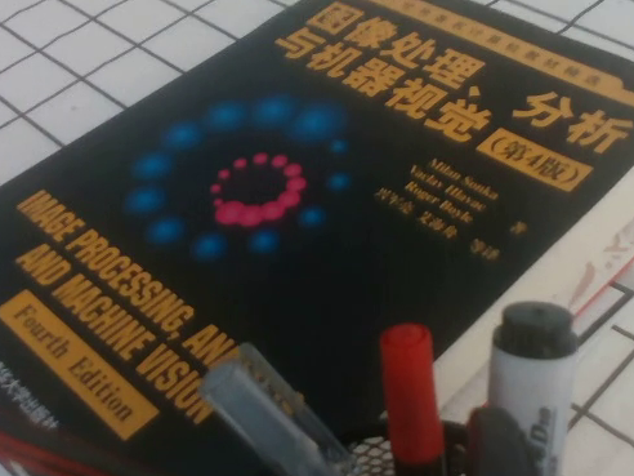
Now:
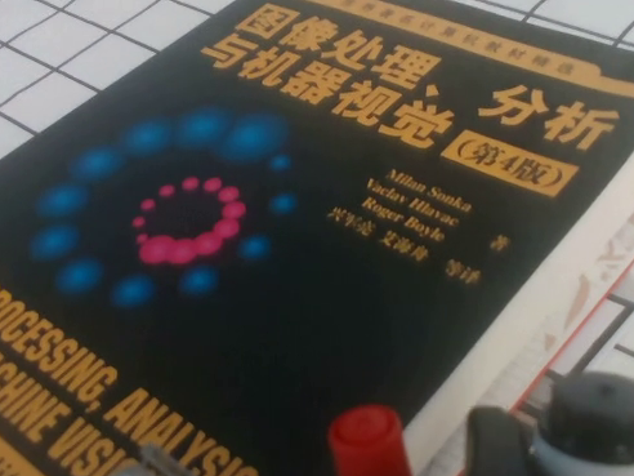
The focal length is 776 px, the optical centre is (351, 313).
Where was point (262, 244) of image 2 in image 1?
[318, 214]
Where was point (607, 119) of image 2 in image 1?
[623, 127]
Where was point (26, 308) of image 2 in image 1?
[120, 254]
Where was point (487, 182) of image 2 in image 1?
[513, 175]
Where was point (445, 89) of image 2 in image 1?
[485, 91]
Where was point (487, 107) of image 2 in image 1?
[521, 109]
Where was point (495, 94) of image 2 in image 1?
[529, 99]
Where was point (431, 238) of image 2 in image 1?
[461, 219]
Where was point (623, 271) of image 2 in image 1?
[626, 262]
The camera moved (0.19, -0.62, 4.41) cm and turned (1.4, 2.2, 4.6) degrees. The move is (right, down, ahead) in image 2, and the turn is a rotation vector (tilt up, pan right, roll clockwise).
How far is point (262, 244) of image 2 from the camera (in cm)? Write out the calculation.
Match in image 1: (318, 214)
Lens distortion: small
Corrected for the turn = (318, 214) rotated by (-1.4, -2.2, -4.6) degrees = (281, 237)
Disparity in x = 281 − 262 = 19 px
Pixels from centre = 281 − 351 = -70 px
Depth = (focal length × move right − pixels from centre × move ahead) ÷ disparity = (776 × 0.19 − (-70) × 4.41) ÷ 19 = (147.44 − (-308.7)) ÷ 19 = 456.14 ÷ 19 = 24.0 cm
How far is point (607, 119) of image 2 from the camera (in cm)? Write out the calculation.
Match in image 1: (623, 127)
Lens distortion: small
Corrected for the turn = (623, 127) rotated by (-1.4, -2.2, -4.6) degrees = (574, 129)
Disparity in x = 574 − 607 = -33 px
Pixels from centre = 574 − 351 = 223 px
Depth = (focal length × move right − pixels from centre × move ahead) ÷ disparity = (776 × 0.19 − 223 × 4.41) ÷ (-33) = (147.44 − 983.43) ÷ (-33) = -835.99 ÷ (-33) = 25.3 cm
